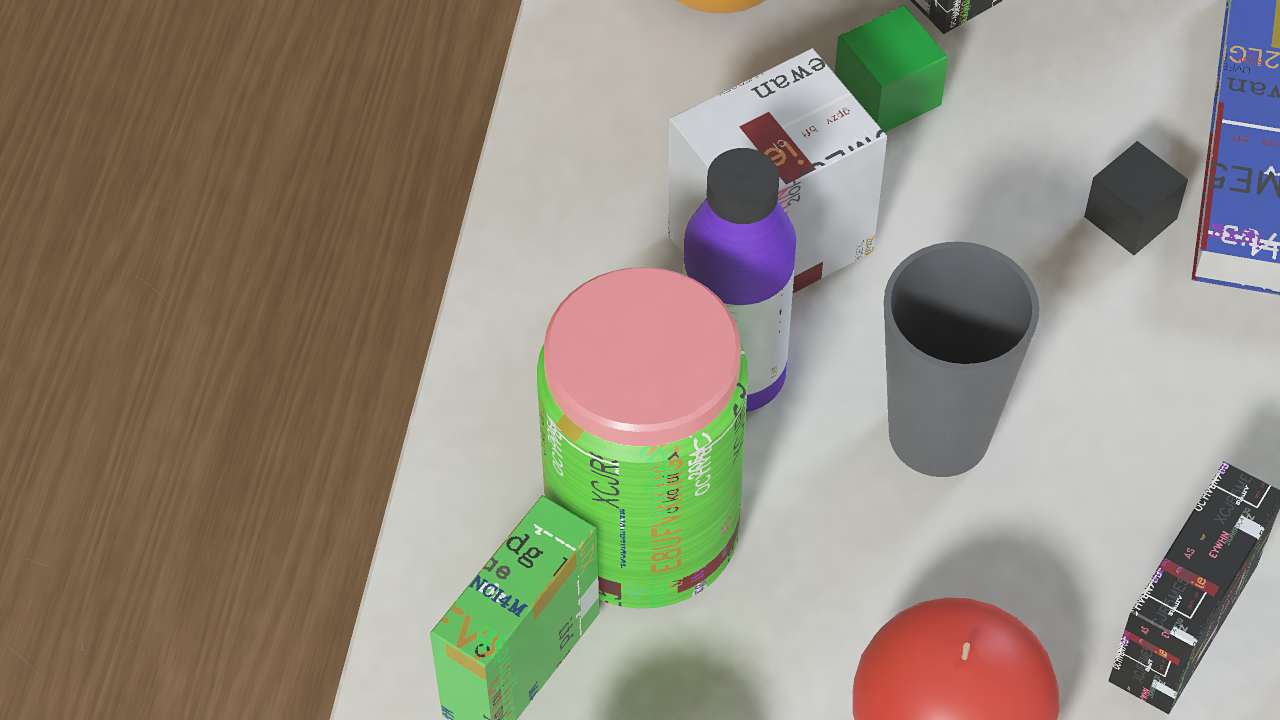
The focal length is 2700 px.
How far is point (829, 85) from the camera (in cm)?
121.7
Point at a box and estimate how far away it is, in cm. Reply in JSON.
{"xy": [806, 154], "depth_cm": 119.6}
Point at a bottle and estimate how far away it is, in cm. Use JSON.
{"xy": [747, 261], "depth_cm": 113.6}
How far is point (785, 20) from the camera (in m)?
1.356
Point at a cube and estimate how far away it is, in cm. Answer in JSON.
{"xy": [1135, 198], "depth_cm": 125.6}
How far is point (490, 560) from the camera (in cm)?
109.9
